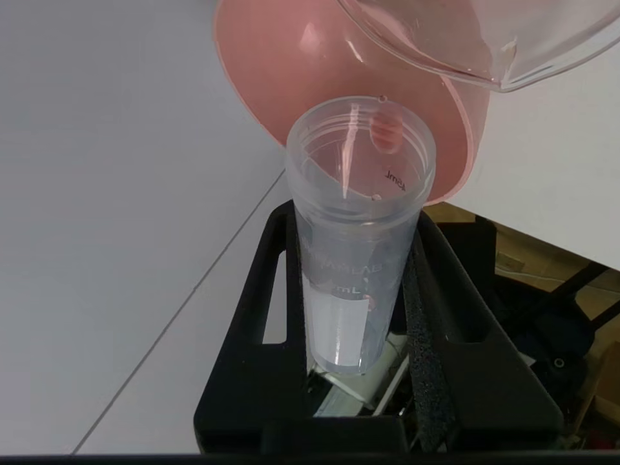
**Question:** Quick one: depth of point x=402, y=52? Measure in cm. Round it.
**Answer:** 12 cm

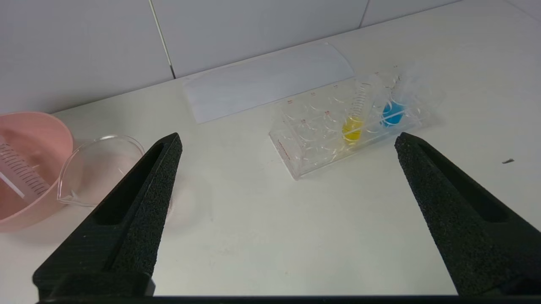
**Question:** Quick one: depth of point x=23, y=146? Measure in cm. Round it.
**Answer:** 36 cm

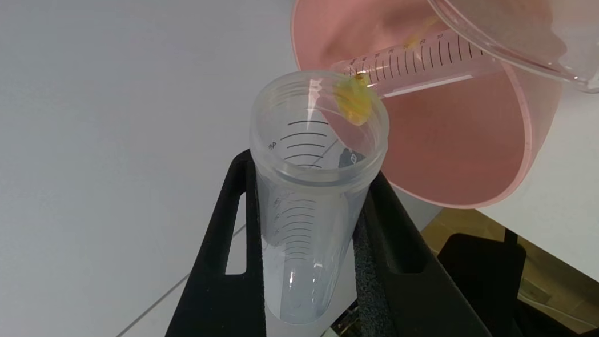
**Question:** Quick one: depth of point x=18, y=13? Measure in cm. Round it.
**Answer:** 18 cm

